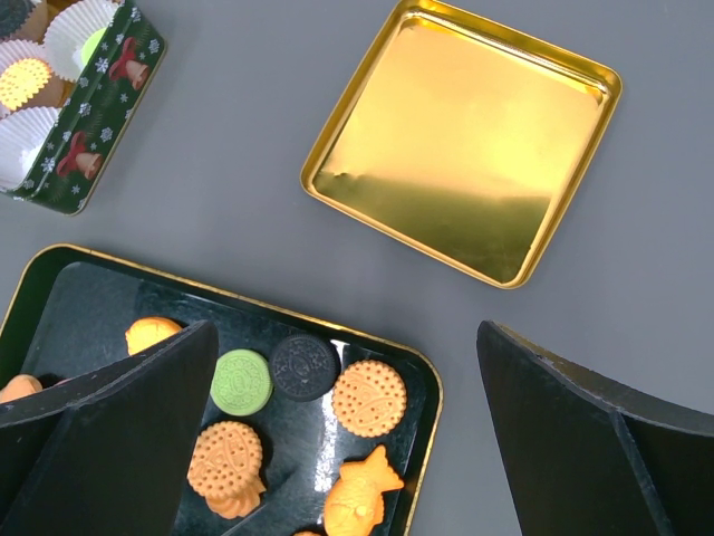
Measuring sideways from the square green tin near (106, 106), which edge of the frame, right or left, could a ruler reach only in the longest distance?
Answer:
right
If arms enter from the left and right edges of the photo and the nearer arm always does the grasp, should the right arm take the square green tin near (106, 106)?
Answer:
no
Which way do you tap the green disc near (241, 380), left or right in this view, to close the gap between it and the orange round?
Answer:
right
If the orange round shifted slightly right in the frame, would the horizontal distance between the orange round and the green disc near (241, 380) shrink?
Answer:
no
